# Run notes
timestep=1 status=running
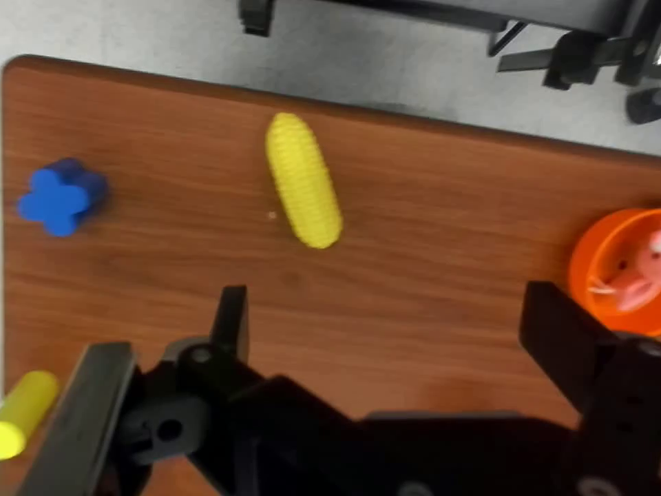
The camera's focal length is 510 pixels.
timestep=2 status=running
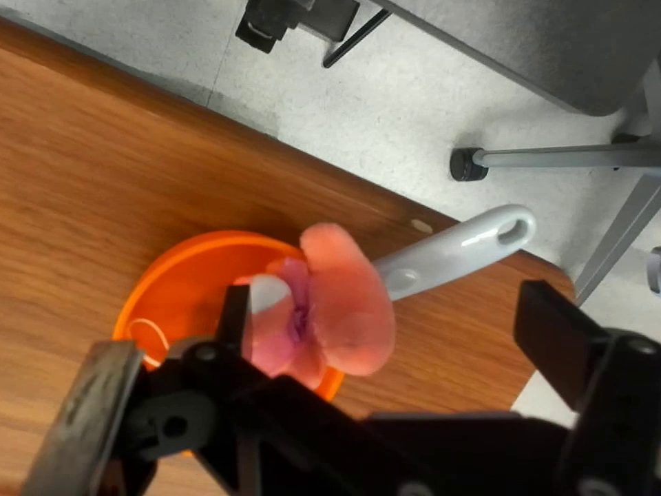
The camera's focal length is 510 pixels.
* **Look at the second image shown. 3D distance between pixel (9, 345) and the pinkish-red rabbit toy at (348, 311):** 14.7 cm
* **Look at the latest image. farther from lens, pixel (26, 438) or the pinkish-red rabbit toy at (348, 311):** pixel (26, 438)
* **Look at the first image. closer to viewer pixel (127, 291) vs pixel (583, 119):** pixel (127, 291)
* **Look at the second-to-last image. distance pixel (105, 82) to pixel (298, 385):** 30.2 cm
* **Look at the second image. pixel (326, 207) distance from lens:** 21.0 cm
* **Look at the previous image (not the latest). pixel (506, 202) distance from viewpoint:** 36.7 cm
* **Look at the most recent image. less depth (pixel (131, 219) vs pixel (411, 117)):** pixel (131, 219)
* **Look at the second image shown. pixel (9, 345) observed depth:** 20.4 cm
